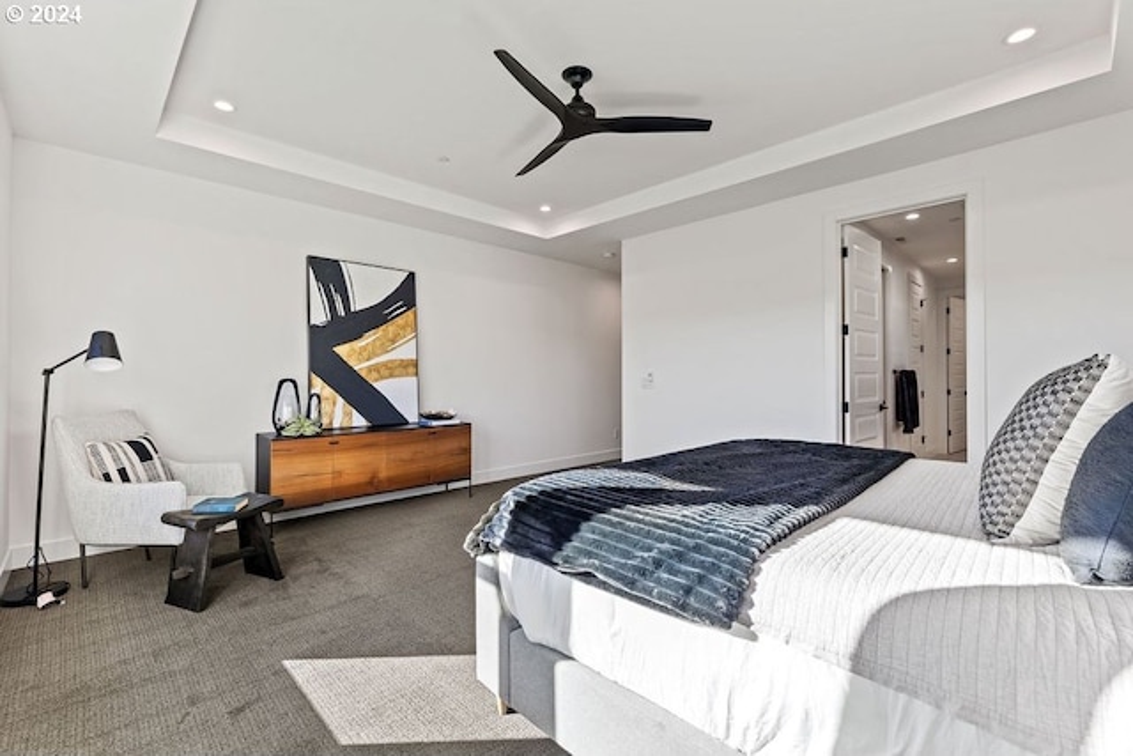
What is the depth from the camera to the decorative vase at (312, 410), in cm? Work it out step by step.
Edges: (314, 391), (315, 427)
Actual span across the line of sight ≈ 29.8 cm
Span in the image = √((315 - 314)² + (427 - 391)²) = 36 px
Focal length ≈ 540 px
Distance = focal length · actual span / span in the image = 540 · 29.8 / 36 = 447.0 cm
